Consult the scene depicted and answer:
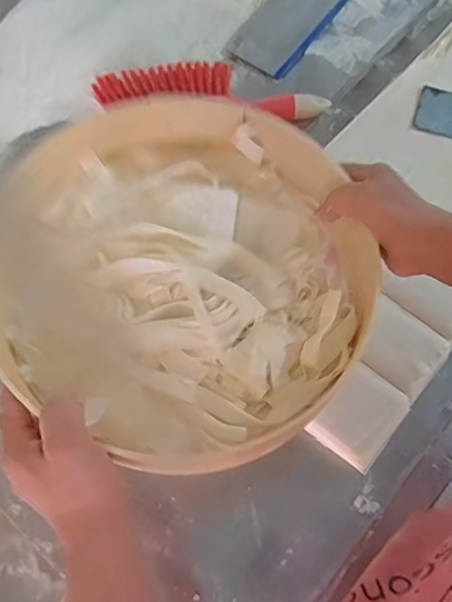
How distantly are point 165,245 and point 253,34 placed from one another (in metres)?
0.573

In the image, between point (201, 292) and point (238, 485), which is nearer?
point (201, 292)

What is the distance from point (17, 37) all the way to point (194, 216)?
489 mm

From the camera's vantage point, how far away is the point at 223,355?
0.405 m

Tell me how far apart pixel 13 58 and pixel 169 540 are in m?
0.646

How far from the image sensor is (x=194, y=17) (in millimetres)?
840

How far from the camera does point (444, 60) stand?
0.744m

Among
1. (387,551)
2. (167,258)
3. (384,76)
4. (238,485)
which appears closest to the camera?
(387,551)

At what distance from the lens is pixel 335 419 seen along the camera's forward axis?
1.716ft

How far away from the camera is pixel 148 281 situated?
42.8cm

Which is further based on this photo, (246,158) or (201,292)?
(246,158)

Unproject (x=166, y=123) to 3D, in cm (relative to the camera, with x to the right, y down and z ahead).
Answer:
(-5.1, -15.5, 48.9)

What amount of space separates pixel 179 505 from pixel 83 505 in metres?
0.232

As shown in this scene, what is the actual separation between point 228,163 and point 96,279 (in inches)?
6.23

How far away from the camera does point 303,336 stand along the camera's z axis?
405 millimetres

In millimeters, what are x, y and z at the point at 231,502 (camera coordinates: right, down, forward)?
(6, 199, 536)

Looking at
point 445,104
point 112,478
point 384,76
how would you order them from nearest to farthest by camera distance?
point 112,478 < point 445,104 < point 384,76

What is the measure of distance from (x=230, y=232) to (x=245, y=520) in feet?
0.921

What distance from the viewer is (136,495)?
0.542 meters

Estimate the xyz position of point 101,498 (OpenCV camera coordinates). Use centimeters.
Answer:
(-7.4, 11.9, 33.0)

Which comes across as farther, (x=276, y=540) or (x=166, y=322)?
(x=276, y=540)

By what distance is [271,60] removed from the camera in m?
0.864

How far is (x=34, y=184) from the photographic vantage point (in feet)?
1.584
